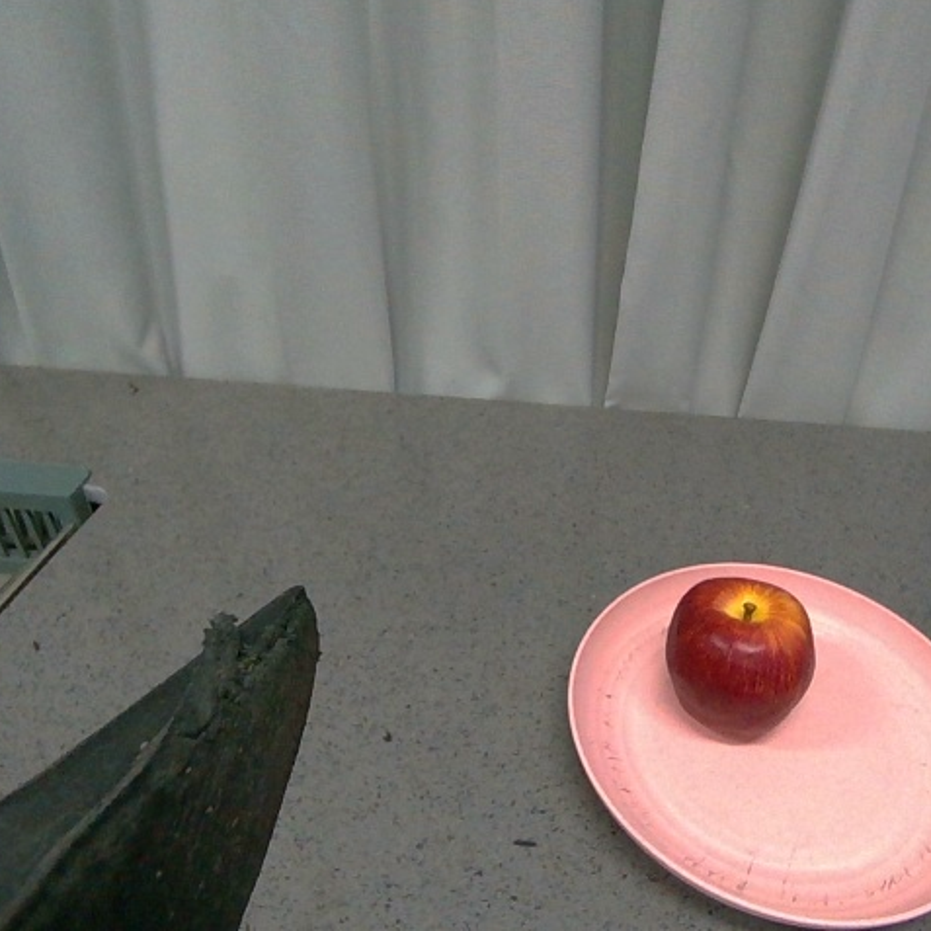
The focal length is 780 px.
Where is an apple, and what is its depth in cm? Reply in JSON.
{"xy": [740, 648], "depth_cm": 39.1}
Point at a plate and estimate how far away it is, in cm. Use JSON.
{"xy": [861, 814], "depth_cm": 38.9}
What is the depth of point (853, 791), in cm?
40.0
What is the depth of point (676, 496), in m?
0.630
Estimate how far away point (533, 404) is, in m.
0.750
